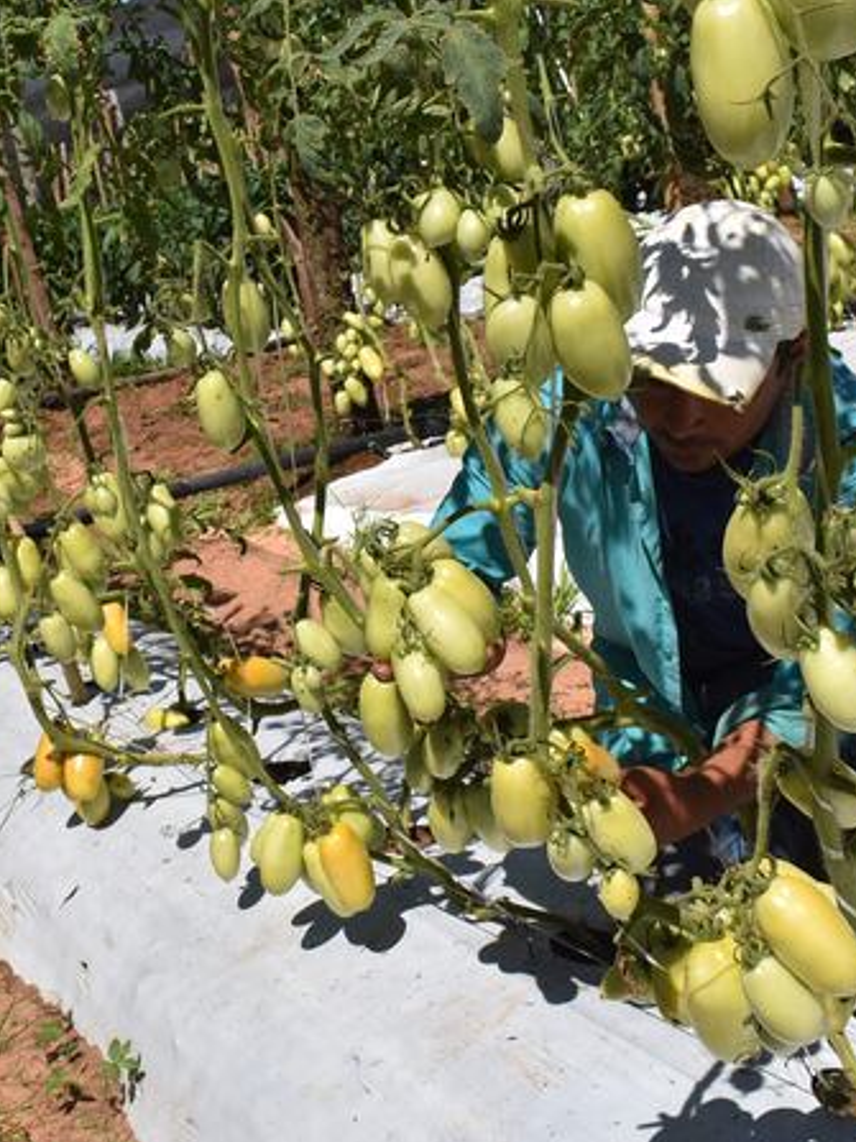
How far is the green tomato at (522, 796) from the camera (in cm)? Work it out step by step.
Endpoints: (522, 756), (522, 847)
Physical size ≈ 6.8 cm
Size in the image = 847 - 756 = 91 px
Focal length ≈ 1450 px
Distance = focal length × physical size / size in the image = 1450 × 6.8 / 91 = 108.4 cm
